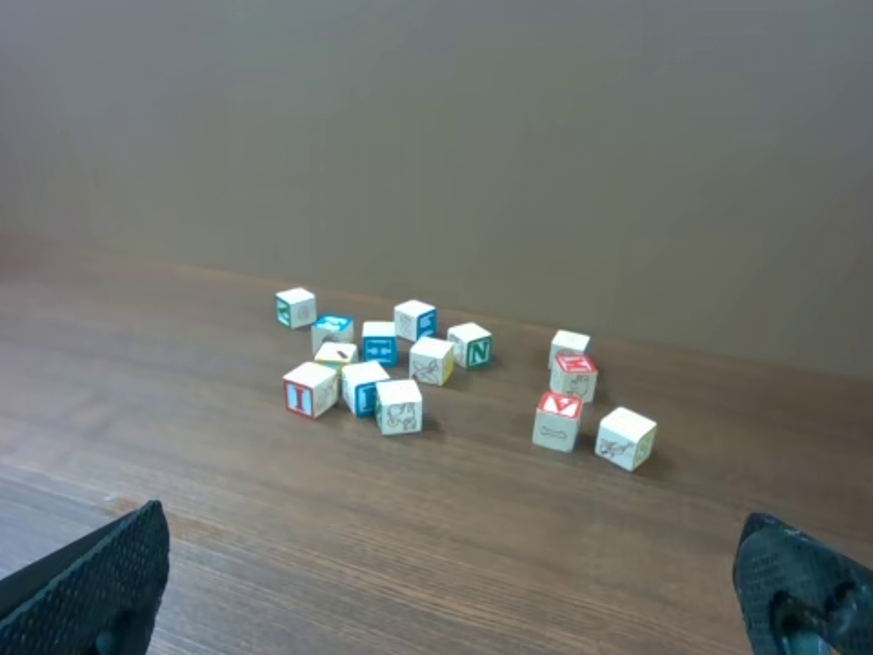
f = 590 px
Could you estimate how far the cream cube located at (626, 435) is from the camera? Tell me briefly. 41.4 centimeters.
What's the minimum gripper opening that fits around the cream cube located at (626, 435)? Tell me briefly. About 3.8 centimeters across.
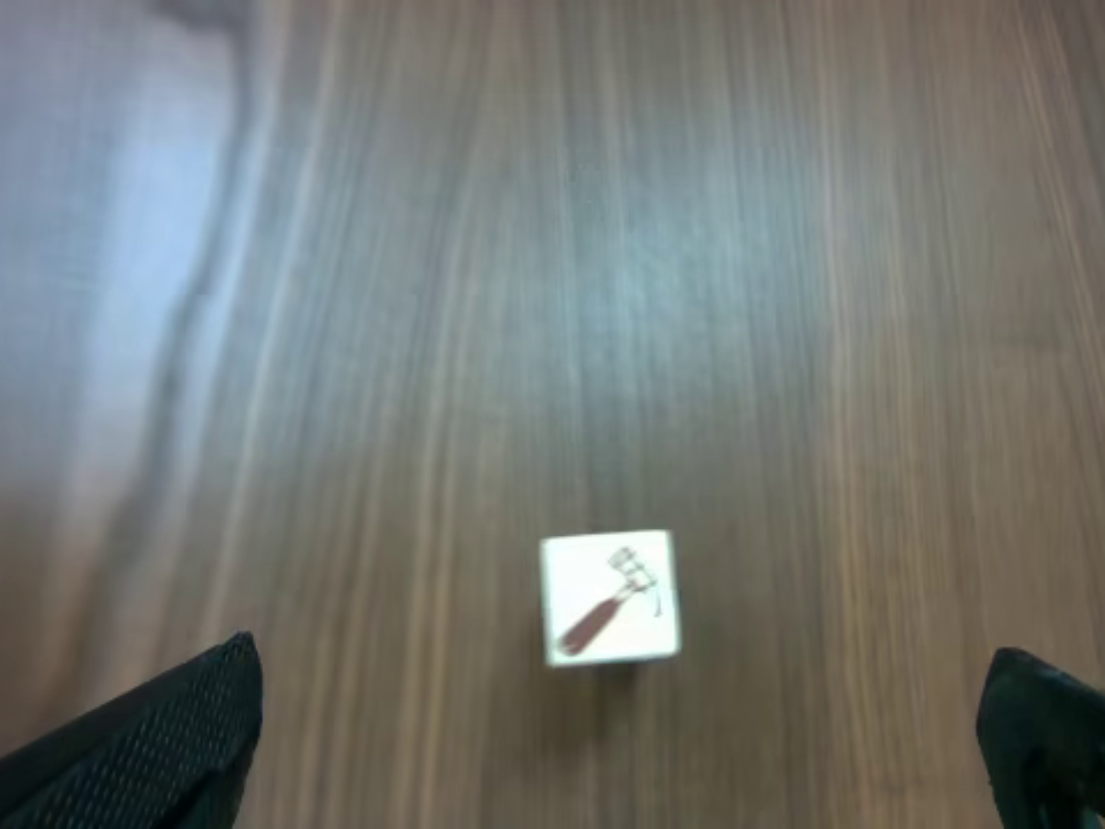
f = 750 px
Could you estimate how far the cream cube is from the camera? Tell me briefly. 17.5 centimeters.
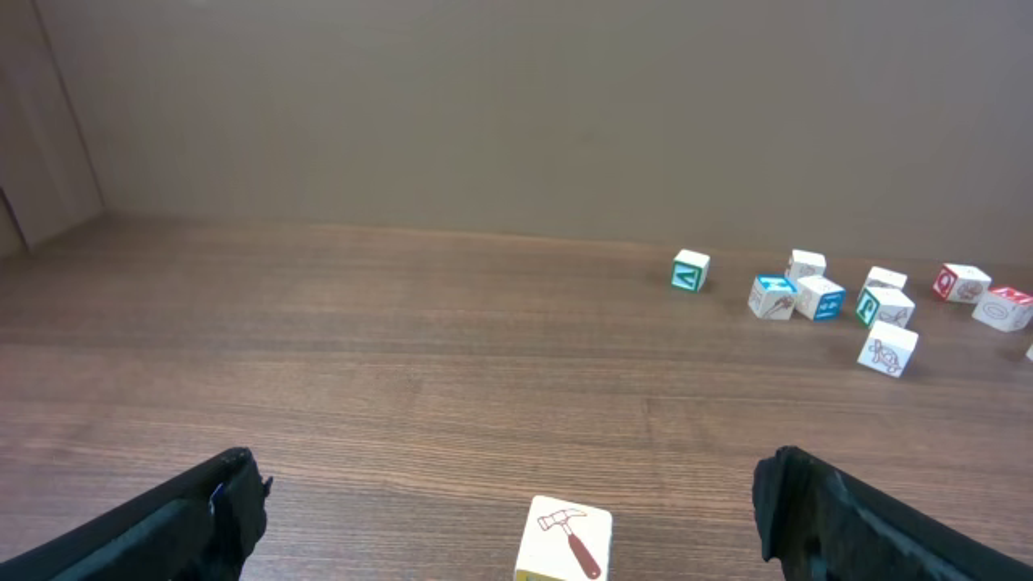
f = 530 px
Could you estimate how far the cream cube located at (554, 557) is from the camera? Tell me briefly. 16.9 centimeters.
